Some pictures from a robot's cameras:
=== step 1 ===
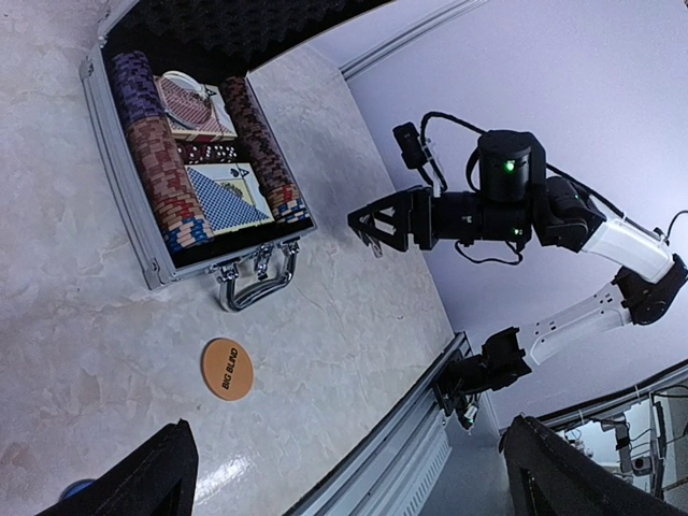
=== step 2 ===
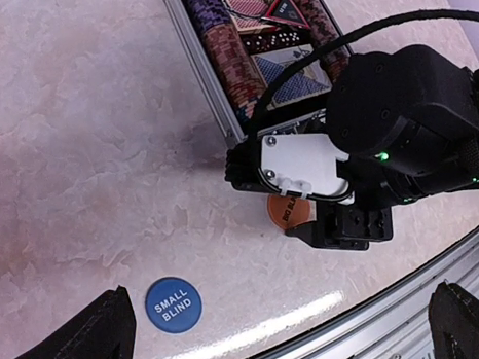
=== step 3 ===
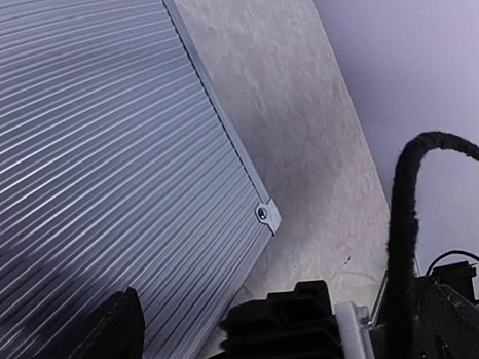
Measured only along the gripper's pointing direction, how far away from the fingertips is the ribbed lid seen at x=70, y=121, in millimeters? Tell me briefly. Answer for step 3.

37 millimeters.

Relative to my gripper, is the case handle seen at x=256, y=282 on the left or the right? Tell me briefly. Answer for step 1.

That's left.

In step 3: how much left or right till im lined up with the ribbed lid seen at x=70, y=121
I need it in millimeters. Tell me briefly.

That's 70 millimeters left.

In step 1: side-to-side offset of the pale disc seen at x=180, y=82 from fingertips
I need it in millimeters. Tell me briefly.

Something like 150 millimeters left.

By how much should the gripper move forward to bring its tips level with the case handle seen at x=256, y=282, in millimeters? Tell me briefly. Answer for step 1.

Roughly 236 millimeters.

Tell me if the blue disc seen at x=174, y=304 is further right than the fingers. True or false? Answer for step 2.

False.

